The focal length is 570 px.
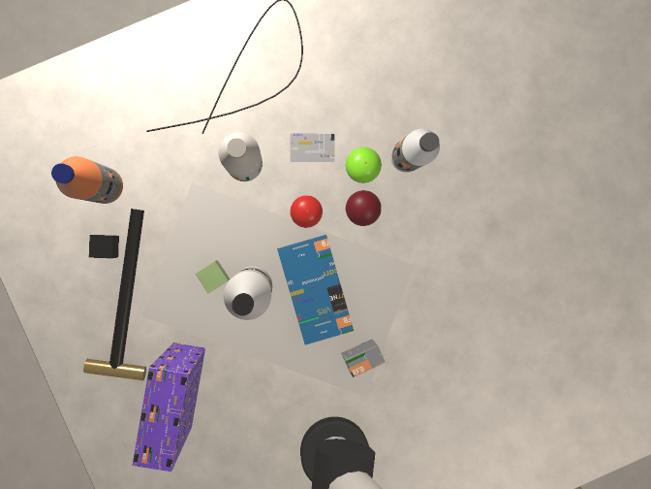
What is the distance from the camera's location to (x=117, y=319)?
1.049 meters

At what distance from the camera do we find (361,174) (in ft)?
3.440

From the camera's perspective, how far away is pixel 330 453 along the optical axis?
94.0 centimetres

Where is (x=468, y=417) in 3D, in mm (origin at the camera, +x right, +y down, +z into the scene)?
(278, 337, 1130)

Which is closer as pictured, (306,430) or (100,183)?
(100,183)

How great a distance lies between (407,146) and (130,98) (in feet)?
1.730

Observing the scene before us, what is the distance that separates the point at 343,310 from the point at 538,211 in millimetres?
429

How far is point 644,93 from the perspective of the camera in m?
1.148

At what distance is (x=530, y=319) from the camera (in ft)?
3.729

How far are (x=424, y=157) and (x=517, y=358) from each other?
45.4cm

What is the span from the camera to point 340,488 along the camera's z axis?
895 mm

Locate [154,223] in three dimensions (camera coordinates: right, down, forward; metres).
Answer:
(-0.326, -0.040, 1.075)

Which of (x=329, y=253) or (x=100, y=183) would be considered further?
(x=329, y=253)

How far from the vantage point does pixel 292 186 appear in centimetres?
109.5

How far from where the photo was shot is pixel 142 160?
1.071 m

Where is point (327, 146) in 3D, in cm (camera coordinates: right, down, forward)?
(0.4, -18.9, 109.8)

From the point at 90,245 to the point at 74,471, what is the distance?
130.3 centimetres

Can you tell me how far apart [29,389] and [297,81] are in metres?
1.529

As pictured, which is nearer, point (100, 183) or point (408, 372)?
point (100, 183)

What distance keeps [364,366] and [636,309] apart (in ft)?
1.835

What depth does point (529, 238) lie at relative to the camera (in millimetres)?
1134
